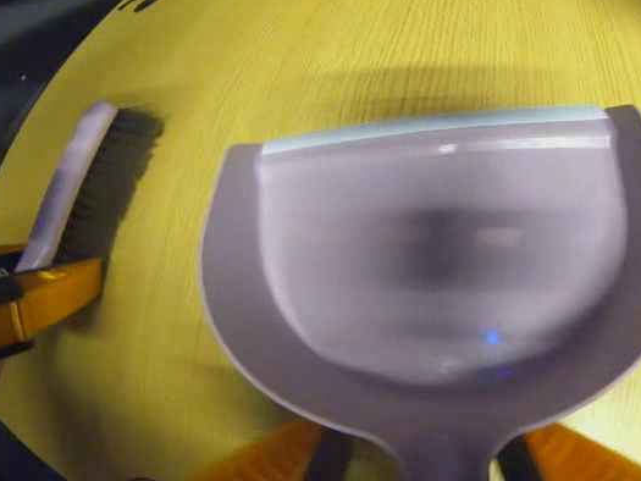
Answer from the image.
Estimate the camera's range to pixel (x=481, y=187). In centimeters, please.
approx. 15.4 centimeters

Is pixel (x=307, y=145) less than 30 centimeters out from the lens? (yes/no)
yes

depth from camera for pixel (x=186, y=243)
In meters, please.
approx. 0.217 meters

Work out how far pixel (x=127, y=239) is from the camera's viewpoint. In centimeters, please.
approx. 23.8 centimeters

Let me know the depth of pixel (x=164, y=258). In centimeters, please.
approx. 22.1 centimeters

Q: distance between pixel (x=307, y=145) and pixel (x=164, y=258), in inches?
approx. 4.5 inches

